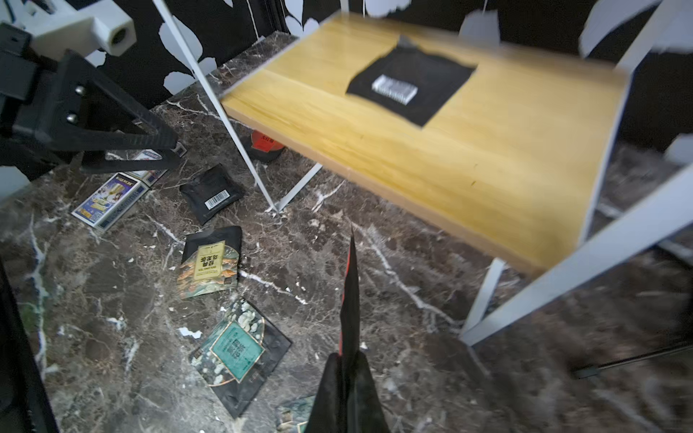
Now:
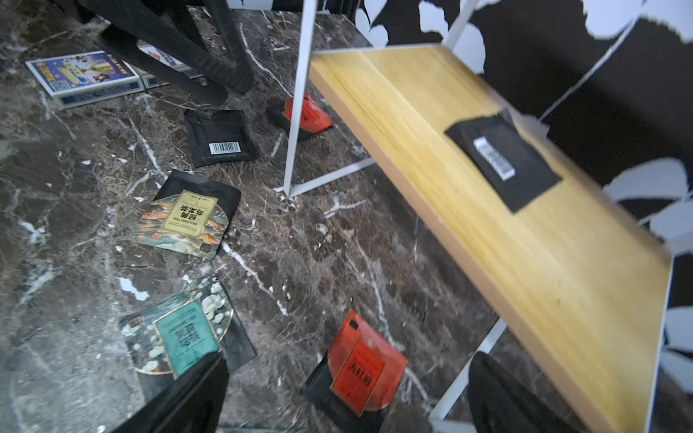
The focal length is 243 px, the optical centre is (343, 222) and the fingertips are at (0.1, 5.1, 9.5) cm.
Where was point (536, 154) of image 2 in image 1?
[443, 60]
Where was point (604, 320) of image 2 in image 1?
[529, 175]
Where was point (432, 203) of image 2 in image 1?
[339, 158]
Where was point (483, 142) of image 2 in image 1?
[382, 80]
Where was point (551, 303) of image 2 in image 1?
[465, 187]
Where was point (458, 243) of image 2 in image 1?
[366, 179]
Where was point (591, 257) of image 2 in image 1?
[513, 125]
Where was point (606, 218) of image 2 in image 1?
[534, 76]
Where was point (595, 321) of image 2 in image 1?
[518, 181]
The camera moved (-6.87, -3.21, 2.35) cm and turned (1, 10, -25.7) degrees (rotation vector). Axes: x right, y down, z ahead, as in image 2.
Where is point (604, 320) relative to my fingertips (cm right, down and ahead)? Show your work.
In image 1: (529, 175)
Lens distortion: small
Without the rotation = (529, 175) rotated by (-1, -10, 25.7) degrees = (471, 251)
Parallax in x = 471 - 604 = -133 px
Pixels from centre = 471 - 343 = 128 px
Depth = (focal length × move right - pixels from centre × move ahead) / parallax = (243 × (-6.87) - 128 × 2.35) / (-133) = (-1669.41 - 300.8) / (-133) = -1970.21 / (-133) = 14.8 cm
Right of the camera ≈ 16.0 cm
Down from the camera ≈ 5.6 cm
Offset = (right, down, depth) - fingertips = (16.0, 5.6, 14.8) - (0.1, 5.1, 9.5) = (15.9, 0.5, 5.3) cm
If I closed now, would that point be between the fingertips? no
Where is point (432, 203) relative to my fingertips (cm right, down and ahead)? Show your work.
In image 1: (339, 158)
Lens distortion: small
Without the rotation = (339, 158) rotated by (-1, -10, 25.7) degrees = (325, 157)
Parallax in x = 325 - 432 = -107 px
Pixels from centre = 325 - 343 = -18 px
Depth = (focal length × move right - pixels from centre × move ahead) / parallax = (243 × (-6.87) - (-18) × 2.35) / (-107) = (-1669.41 - (-42.3)) / (-107) = -1627.11 / (-107) = 15.2 cm
Right of the camera = (x - centre x) × depth / focal length = (432 - 343) × 15.2 / 243 = 5.6 cm
Down from the camera = (y - centre y) × depth / focal length = (203 - 222) × 15.2 / 243 = -1.2 cm
Offset = (right, down, depth) - fingertips = (5.6, -1.2, 15.2) - (0.1, 5.1, 9.5) = (5.5, -6.3, 5.7) cm
If I closed now, would that point be between the fingertips? no
